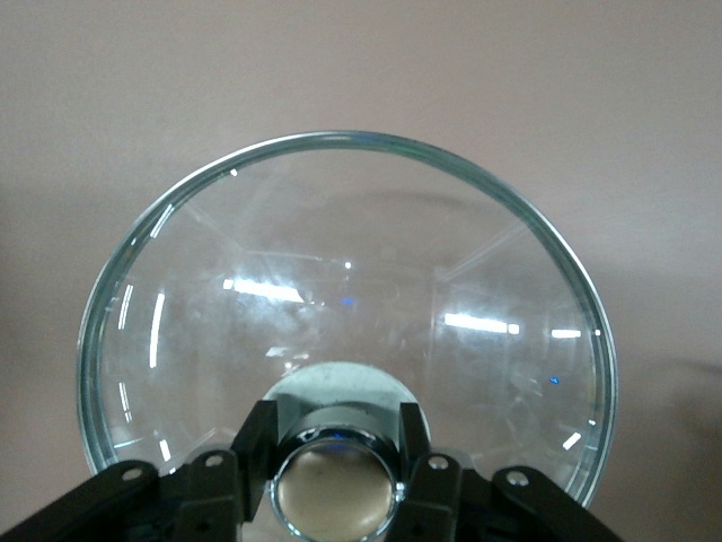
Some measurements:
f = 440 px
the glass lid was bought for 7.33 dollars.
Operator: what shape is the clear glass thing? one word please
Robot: round
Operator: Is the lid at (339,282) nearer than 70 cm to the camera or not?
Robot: yep
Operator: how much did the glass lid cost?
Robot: the glass lid cost 7.33 dollars.
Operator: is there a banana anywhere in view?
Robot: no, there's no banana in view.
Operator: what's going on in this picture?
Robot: a black gripper is at the knob of a clear glass lid, with a plain beige surface behind it.
